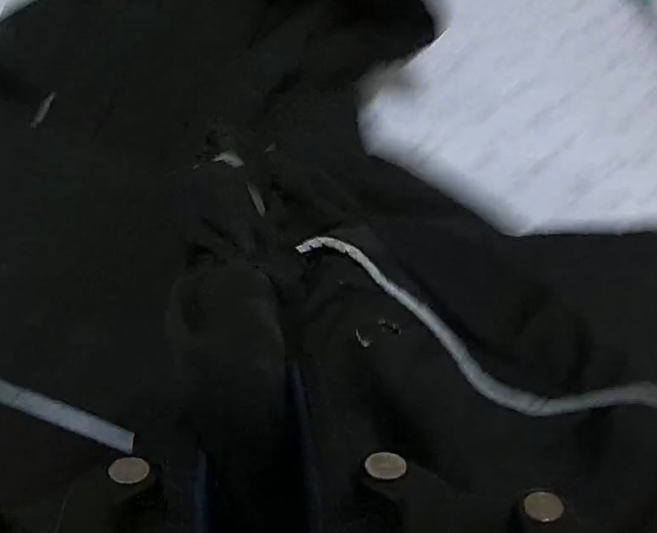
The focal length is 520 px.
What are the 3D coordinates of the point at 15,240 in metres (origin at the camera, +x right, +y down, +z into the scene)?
(-0.119, -0.009, 0.173)

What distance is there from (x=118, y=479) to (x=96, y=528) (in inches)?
0.45

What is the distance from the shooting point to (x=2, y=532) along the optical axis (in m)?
0.061

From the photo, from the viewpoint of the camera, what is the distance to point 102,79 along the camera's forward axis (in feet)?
0.806

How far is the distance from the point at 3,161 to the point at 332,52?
18.5 centimetres

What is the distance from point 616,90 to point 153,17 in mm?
385

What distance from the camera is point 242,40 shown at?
0.897ft

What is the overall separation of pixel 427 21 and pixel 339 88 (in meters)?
0.087

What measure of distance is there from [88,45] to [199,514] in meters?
0.263

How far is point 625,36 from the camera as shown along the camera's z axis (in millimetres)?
476

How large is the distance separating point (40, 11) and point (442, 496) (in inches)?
12.36

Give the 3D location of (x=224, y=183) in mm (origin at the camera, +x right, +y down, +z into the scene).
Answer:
(-32, -26, 157)

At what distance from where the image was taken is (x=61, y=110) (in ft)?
0.779

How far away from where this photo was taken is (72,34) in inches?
9.76

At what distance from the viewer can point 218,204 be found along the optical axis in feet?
0.500

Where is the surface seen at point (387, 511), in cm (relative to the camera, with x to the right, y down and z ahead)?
(1.0, 3.9, 7.5)

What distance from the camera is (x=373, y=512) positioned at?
7.6 cm

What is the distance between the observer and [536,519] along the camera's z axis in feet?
0.232
